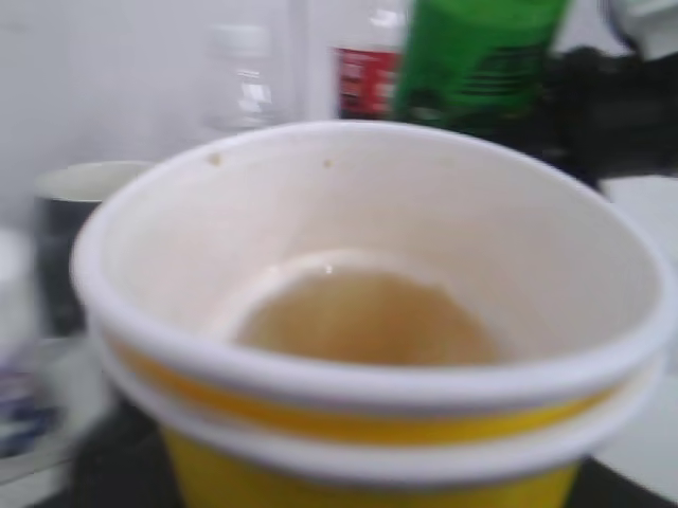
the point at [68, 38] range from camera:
36 cm
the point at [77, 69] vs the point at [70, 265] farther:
The point at [77, 69]
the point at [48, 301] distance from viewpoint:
29 cm
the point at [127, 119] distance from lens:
40 cm
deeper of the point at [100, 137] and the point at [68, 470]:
The point at [100, 137]
